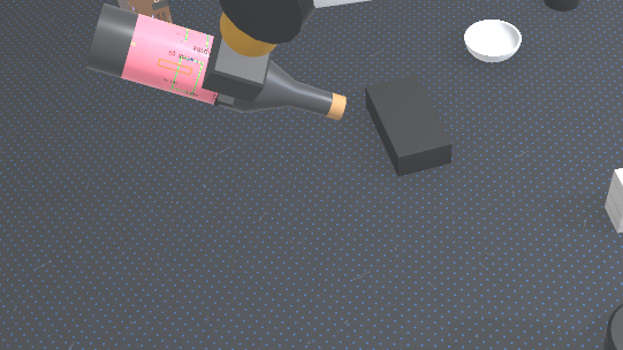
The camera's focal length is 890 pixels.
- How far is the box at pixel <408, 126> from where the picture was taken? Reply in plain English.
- It's about 127.3 cm away.
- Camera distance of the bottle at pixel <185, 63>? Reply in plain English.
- I'd estimate 98.9 cm.
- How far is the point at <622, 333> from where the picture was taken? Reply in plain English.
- Close to 103.8 cm.
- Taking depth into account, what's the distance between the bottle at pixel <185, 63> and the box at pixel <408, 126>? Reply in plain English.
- Roughly 40.2 cm.
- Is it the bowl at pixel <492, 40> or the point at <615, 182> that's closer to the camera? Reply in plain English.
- That would be the point at <615, 182>.
